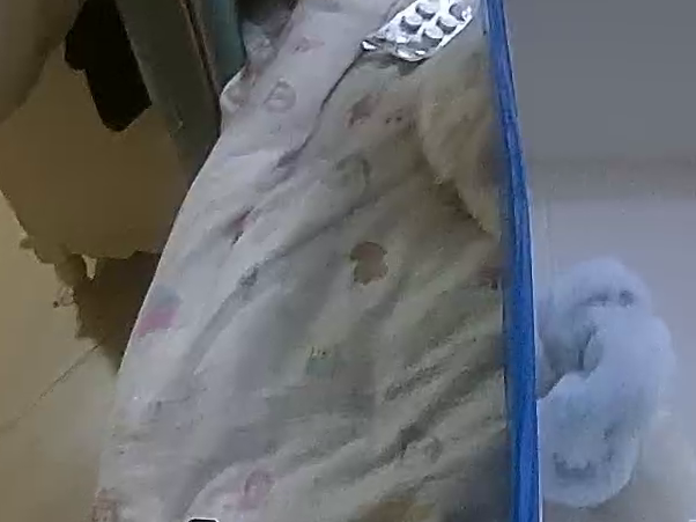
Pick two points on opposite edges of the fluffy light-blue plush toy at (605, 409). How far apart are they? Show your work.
Actual size ≈ 8.2 cm
Endpoints: (604, 258), (607, 500)
Size in pixels = √((607 − 604)² + (500 − 258)²) = 242 px
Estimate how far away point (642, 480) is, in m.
0.24
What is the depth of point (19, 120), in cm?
76.5
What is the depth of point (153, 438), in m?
0.31
